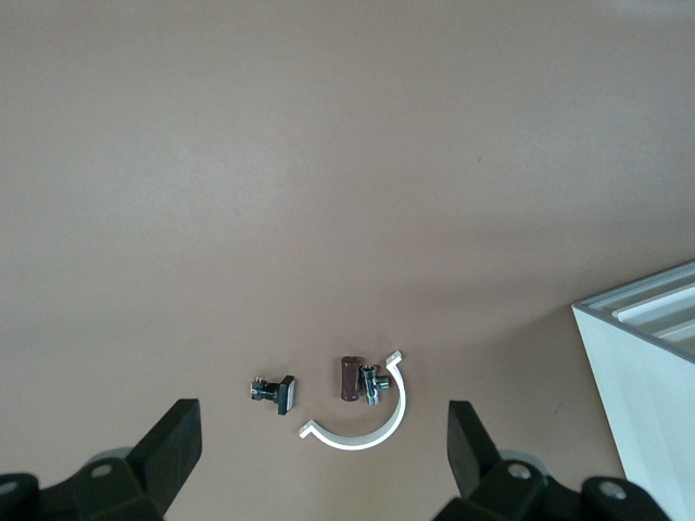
[request] How far into the scene is the spot at x=306, y=244, counting from the camera, in cm? Just the number.
[reply] 61.8
[request] the depth at the spot at x=340, y=309, in cm? Just the number.
[reply] 63.3
[request] Looking at this photo, what's the depth of the spot at x=387, y=419, in cm? Just the number.
[reply] 65.9
[request] Now find how far the spot at x=340, y=309 is from the spot at x=337, y=331. [cm] Just the number.
[reply] 3.4
